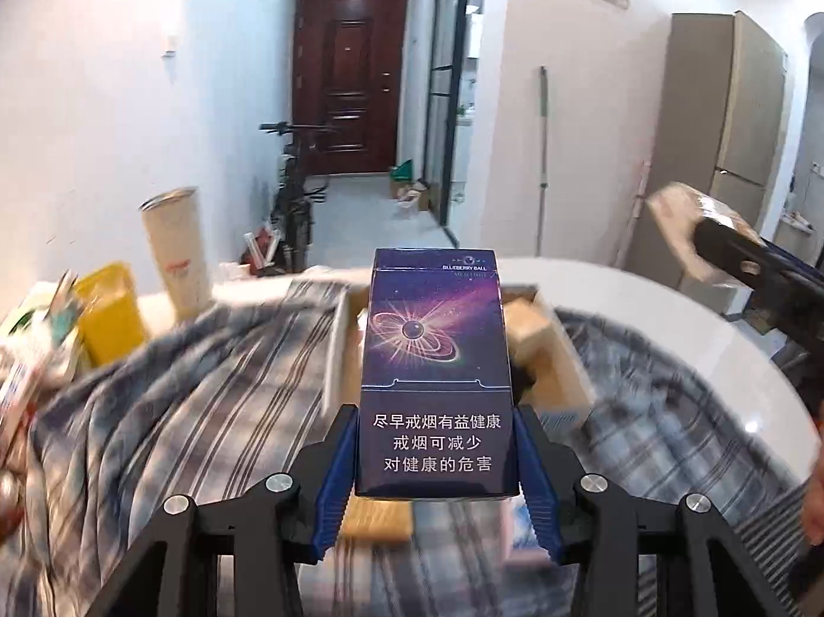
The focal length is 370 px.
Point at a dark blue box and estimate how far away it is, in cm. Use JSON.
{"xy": [435, 436], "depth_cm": 10.5}
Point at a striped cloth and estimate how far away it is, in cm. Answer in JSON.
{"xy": [213, 406], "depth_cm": 30.6}
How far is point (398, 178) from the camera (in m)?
3.201
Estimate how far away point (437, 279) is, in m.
0.139
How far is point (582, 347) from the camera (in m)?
0.410
